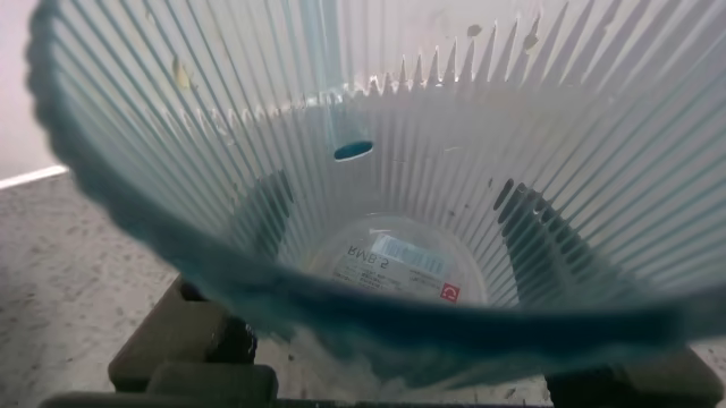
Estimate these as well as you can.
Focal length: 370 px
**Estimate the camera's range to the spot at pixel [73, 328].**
16.8 centimeters from the camera.

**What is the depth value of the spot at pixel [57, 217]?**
Looks like 19.9 centimeters.

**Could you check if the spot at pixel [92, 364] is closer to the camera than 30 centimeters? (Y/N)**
Y.

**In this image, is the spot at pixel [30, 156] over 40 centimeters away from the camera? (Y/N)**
N.

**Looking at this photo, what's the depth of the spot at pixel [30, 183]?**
Close to 21.0 centimeters.

